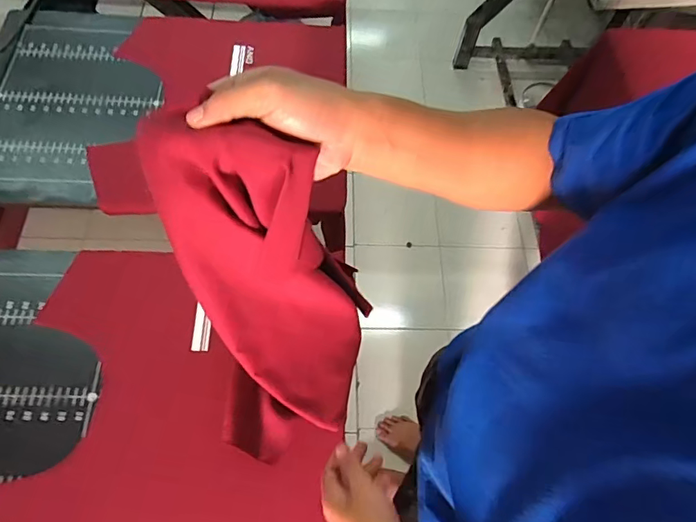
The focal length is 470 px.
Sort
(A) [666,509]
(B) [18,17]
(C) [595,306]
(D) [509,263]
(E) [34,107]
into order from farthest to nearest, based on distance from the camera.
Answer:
1. (D) [509,263]
2. (B) [18,17]
3. (E) [34,107]
4. (C) [595,306]
5. (A) [666,509]

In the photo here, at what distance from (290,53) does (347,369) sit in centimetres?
66.6

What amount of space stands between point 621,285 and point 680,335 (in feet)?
0.181

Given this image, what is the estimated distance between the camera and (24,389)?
58.3cm

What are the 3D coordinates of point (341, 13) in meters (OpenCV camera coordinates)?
(-0.014, -0.517, 0.979)

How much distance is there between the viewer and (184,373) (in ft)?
1.953

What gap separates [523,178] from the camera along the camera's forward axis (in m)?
0.431

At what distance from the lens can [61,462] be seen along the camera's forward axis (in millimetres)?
551

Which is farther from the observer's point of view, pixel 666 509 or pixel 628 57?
pixel 628 57

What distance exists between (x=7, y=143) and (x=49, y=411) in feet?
1.425

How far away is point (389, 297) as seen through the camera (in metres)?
1.666

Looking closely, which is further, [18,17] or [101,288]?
[18,17]

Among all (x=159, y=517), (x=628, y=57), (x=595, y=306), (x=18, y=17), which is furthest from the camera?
(x=628, y=57)

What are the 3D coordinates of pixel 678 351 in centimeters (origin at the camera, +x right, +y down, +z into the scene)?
(17.6, 4.8, 25.0)

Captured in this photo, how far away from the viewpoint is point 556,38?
2.324m

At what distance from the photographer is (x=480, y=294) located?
167.2 centimetres

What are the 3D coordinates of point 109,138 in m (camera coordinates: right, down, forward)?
(-0.384, -0.197, 0.757)

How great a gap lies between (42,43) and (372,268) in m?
1.148

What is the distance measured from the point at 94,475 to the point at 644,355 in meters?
0.574

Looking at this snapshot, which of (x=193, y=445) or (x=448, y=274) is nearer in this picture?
(x=193, y=445)

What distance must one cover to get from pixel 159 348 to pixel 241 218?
1.023 ft

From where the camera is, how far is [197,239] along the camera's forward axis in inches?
15.78

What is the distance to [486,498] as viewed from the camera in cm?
39.8
